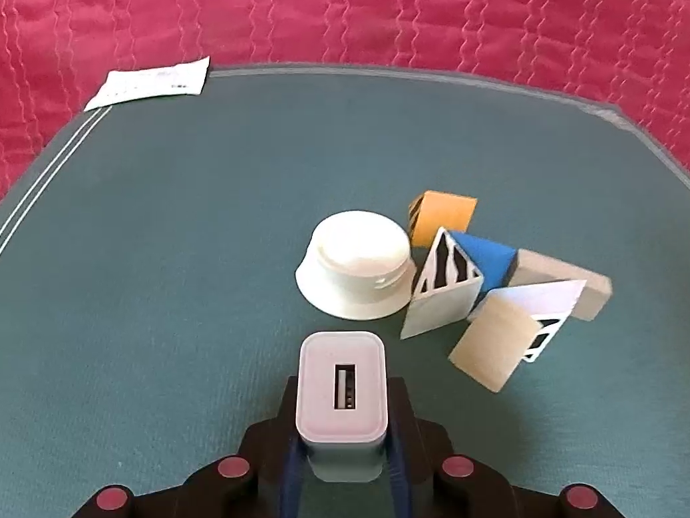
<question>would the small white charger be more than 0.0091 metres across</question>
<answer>Yes.</answer>
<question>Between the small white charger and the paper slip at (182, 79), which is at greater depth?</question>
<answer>The paper slip.</answer>
